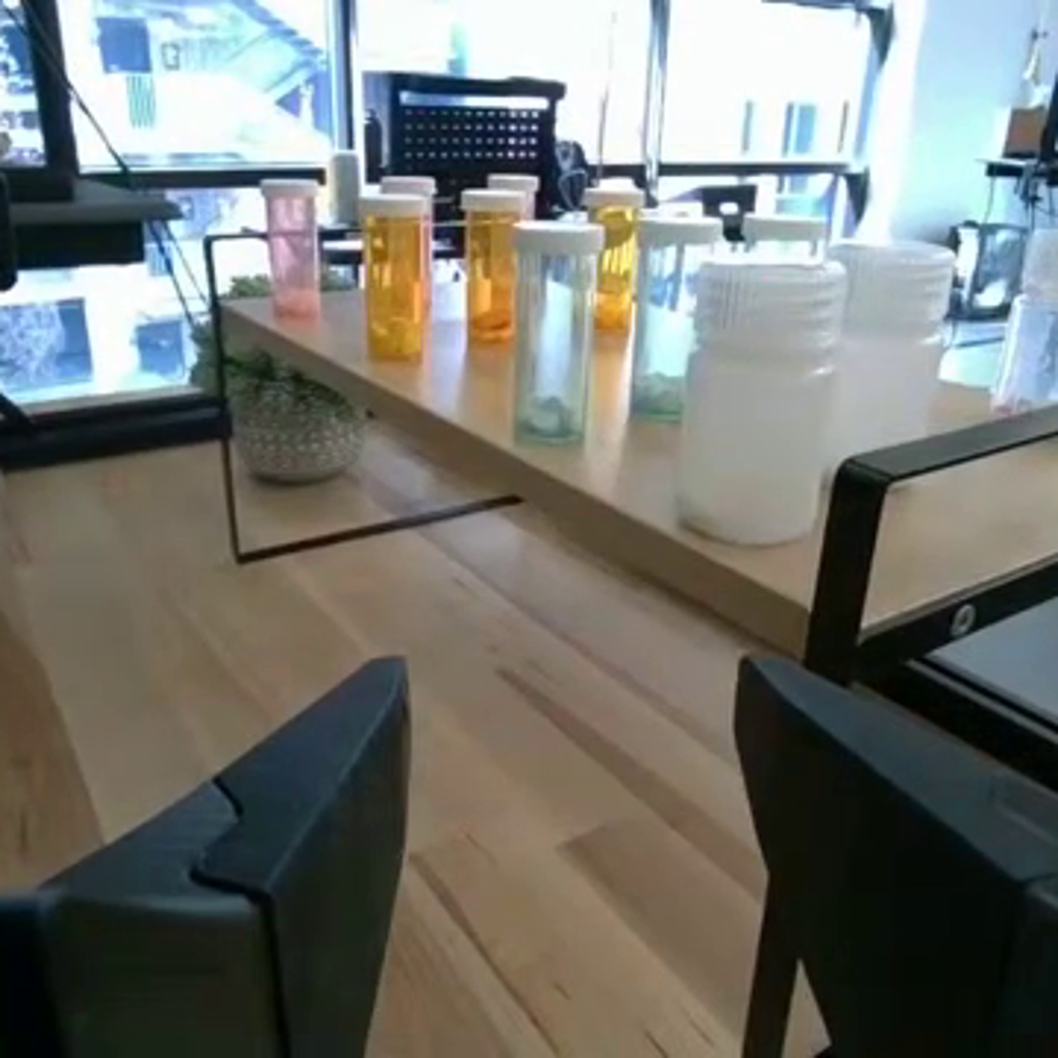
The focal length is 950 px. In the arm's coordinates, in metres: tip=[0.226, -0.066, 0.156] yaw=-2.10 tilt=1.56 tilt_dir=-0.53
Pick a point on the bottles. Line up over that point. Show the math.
Bottles: at (553, 307)
Where the gripper would land: below the picture
Offset right in the picture ≈ 0.005 m
Offset up in the picture ≈ 0.180 m
Picture right, in the arm's axes = (cos(yaw), sin(yaw)) = (cos(-2.10), sin(-2.10)) = (-0.505, -0.863)
Picture up, in the arm's axes = (-sin(yaw), cos(yaw)) = (0.863, -0.505)
Move = offset right · picture right + offset up · picture up = 0.005 · (-0.505, -0.863) + 0.180 · (0.863, -0.505) = (0.153, -0.095) m
Target = tip + move = (0.226, -0.066) + (0.153, -0.095) = (0.379, -0.161) m
Distance to move = √(0.153² + (-0.095)²) = 0.180 m
Lined up already (within 0.02 m)? 0.180 ≥ 0.02, so no
